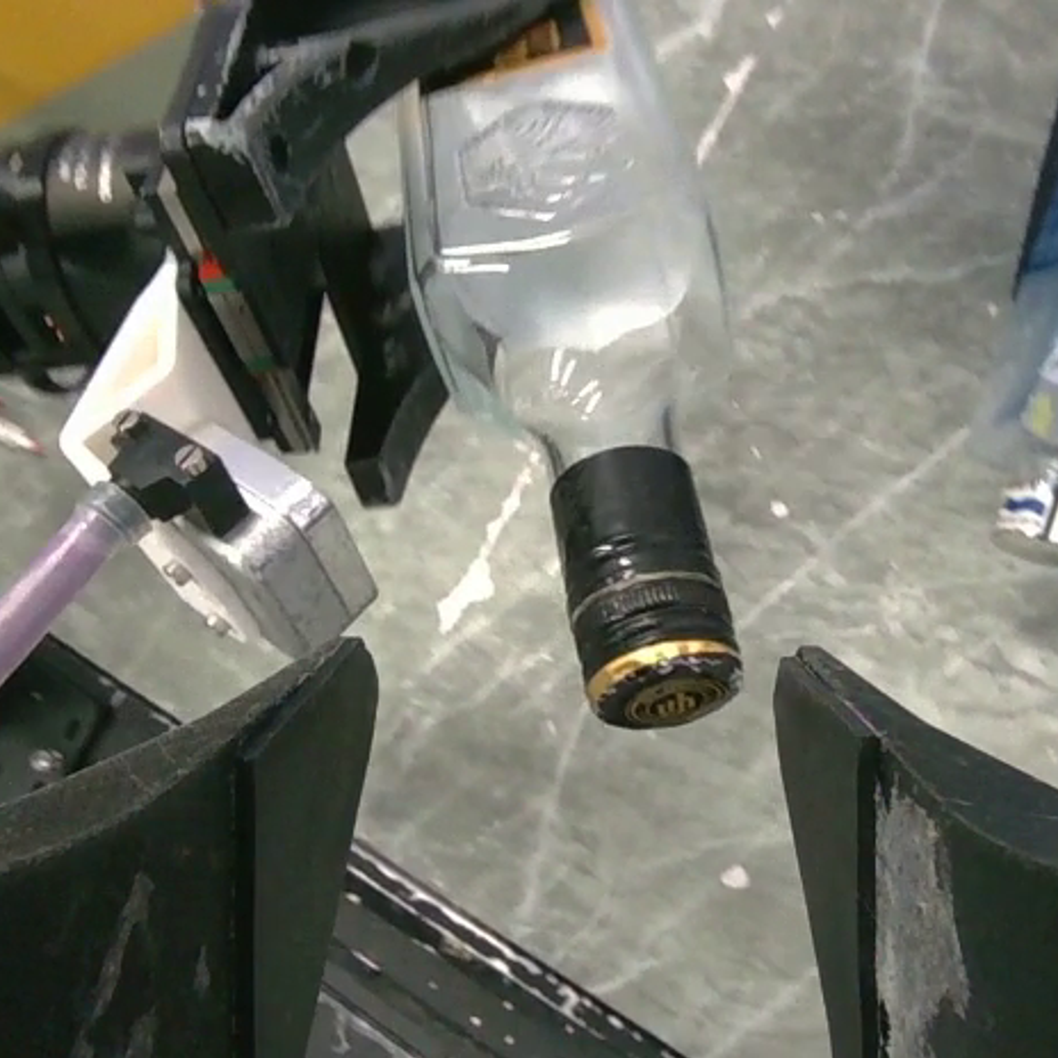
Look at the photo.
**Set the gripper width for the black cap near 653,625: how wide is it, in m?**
0.027

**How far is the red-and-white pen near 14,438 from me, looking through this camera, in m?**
0.550

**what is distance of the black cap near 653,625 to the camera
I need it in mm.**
171

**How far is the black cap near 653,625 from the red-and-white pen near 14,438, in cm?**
51.6

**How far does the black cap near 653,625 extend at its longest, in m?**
0.052

